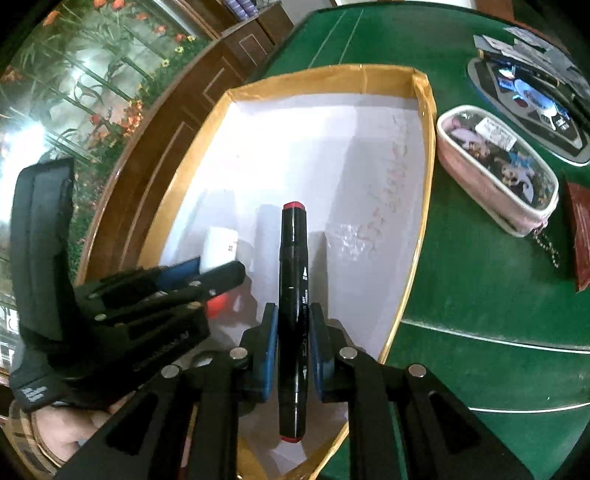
deeper of pixel column 275, row 129 and pixel column 217, row 305: pixel column 275, row 129
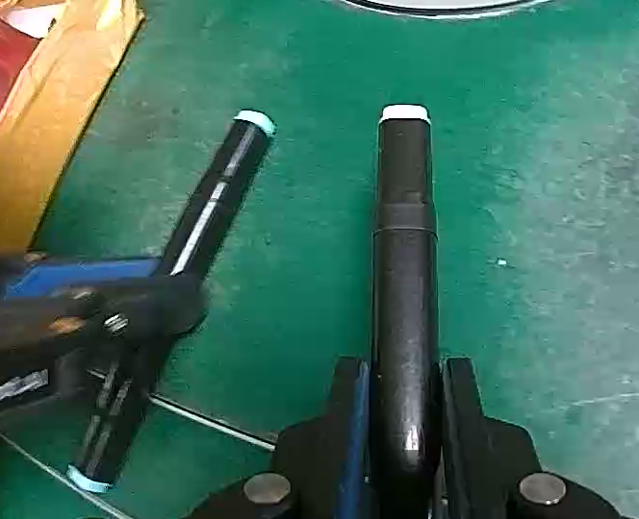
deeper of pixel column 260, row 152 and pixel column 574, row 50: pixel column 260, row 152
